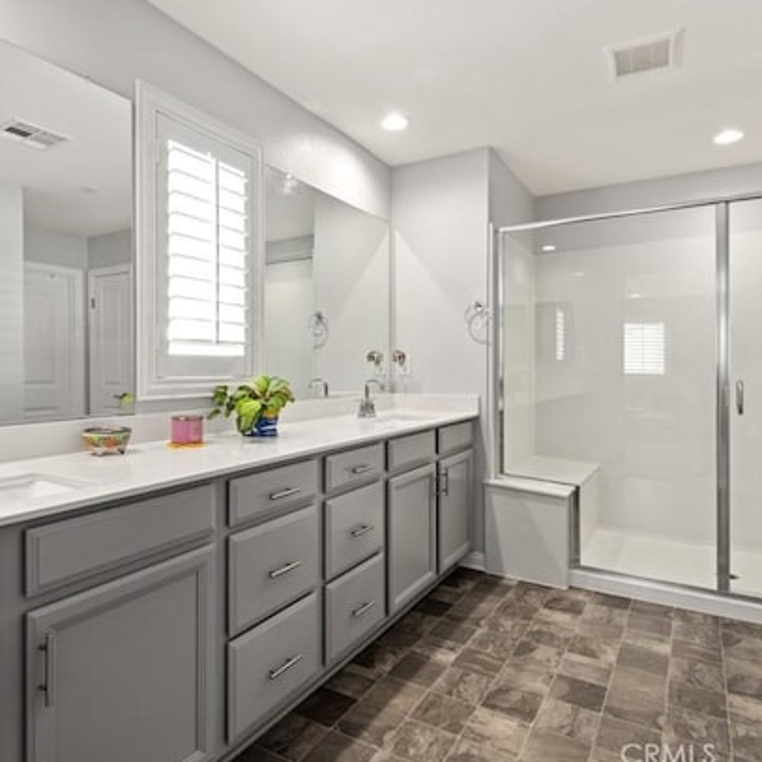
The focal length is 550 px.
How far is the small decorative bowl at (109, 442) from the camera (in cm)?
173.6
